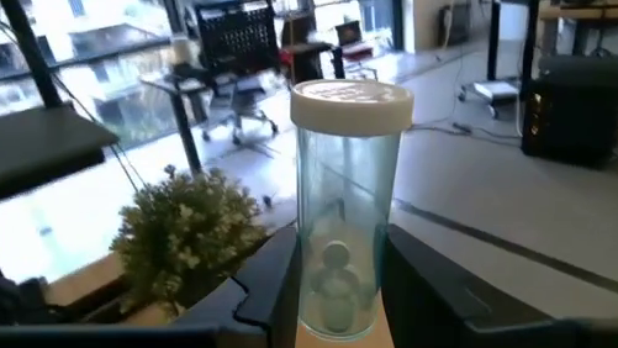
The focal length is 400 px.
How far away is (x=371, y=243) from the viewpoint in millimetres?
93

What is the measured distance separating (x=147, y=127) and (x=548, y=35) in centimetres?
338.5

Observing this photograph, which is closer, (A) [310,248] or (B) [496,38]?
(A) [310,248]

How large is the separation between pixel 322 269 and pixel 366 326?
21 mm

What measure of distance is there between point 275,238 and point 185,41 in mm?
2786

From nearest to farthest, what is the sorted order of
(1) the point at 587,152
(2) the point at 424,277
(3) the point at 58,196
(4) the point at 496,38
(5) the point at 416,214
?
(2) the point at 424,277 → (5) the point at 416,214 → (1) the point at 587,152 → (3) the point at 58,196 → (4) the point at 496,38

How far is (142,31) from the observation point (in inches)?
135.91

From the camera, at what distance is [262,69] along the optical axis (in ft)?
8.218

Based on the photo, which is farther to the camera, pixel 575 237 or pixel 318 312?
pixel 575 237

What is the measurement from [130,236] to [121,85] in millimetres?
3475

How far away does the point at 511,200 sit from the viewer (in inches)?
89.24

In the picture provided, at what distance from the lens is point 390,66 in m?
4.994

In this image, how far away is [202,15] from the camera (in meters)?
2.195

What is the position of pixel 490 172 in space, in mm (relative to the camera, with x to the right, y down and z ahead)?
(1158, -11, 2571)

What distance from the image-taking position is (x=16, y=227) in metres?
2.423

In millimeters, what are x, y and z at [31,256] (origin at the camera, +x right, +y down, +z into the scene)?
(-1562, 462, 2216)

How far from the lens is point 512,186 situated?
2379 mm

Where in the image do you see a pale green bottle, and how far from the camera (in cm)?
(342, 207), 8.8 cm
